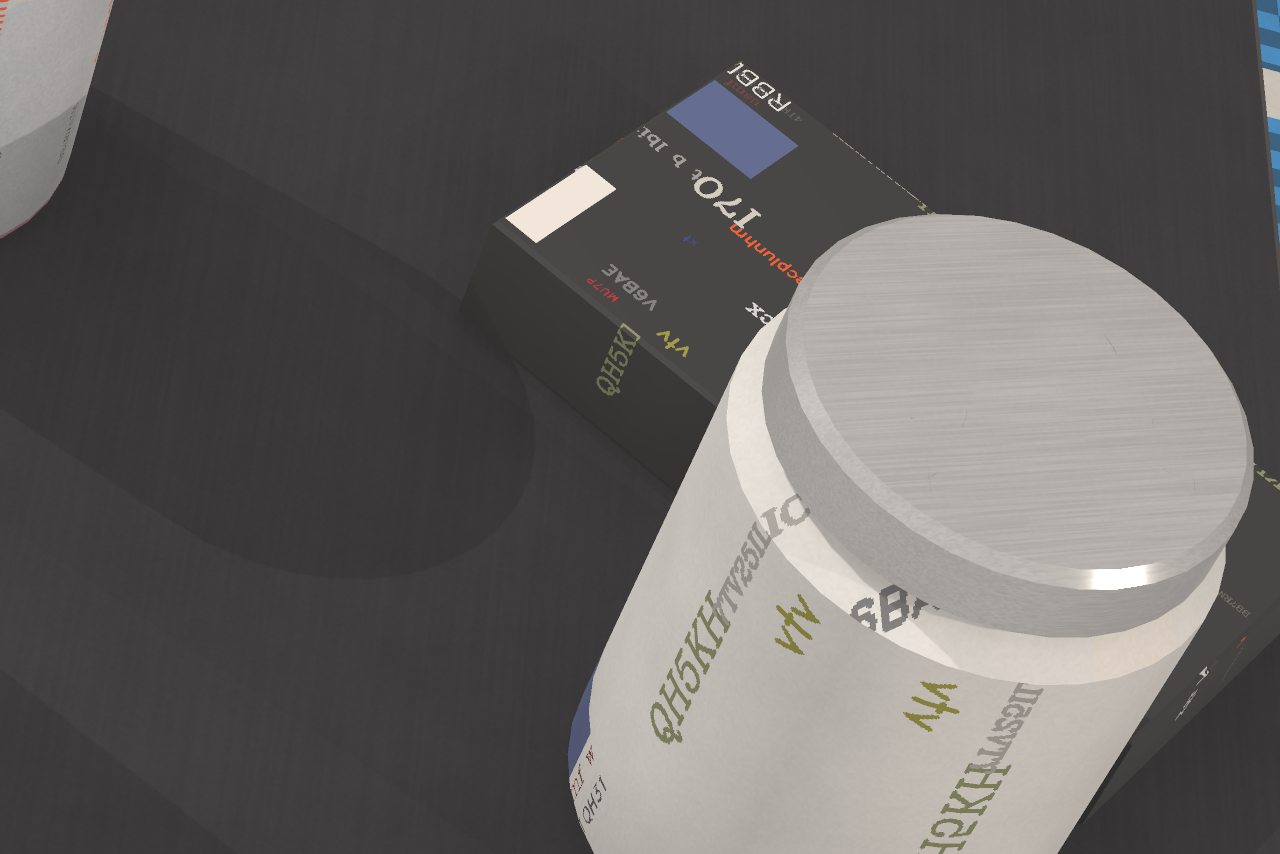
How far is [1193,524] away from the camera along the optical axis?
1.918 feet

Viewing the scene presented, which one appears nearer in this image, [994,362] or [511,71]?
[994,362]

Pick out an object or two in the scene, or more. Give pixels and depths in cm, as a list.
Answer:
- jar (919, 559): 57.2 cm

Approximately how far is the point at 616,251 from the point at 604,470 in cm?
3.9

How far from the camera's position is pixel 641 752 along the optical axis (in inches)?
24.71

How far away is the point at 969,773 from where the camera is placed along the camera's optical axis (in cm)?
59.7

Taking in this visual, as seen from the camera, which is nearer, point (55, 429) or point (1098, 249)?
point (55, 429)

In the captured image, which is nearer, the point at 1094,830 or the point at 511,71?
the point at 1094,830

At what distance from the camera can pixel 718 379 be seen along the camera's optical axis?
0.700 metres

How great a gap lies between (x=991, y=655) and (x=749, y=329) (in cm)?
14.3

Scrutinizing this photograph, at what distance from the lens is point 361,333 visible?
71.6 centimetres

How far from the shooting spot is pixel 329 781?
0.647 m

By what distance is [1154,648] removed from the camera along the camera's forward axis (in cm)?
59.2

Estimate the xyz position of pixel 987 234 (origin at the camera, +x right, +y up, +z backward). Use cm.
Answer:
(5.3, 2.9, -61.4)

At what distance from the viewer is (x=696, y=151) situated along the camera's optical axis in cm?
73.8

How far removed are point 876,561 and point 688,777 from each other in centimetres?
6.0

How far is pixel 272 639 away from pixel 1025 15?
25.1 cm

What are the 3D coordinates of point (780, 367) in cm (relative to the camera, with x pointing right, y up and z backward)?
(2.0, 0.9, -58.8)
